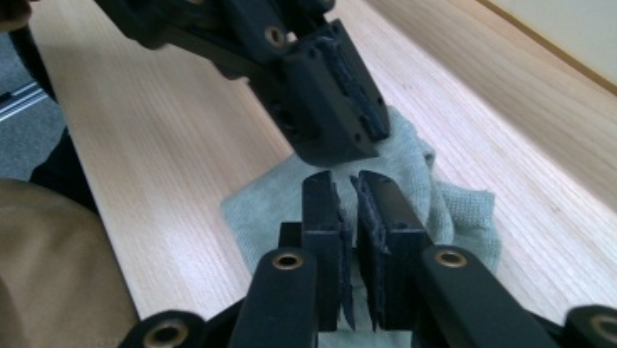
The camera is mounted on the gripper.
### Give me the depth of the point at (460,12).
a: 0.188 m b: 0.279 m c: 0.127 m d: 0.086 m
a

### Give an estimate of the distance between the point at (460,12) and the point at (250,162).
a: 0.066 m b: 0.273 m c: 0.134 m
c

### Could you estimate how far the point at (126,300) is from the camera?
a: 0.510 m b: 0.166 m c: 0.351 m d: 0.242 m
b

### Tell me which of the point at (250,162) and the point at (7,96) sits nearer to the lens.
a: the point at (250,162) b: the point at (7,96)
a

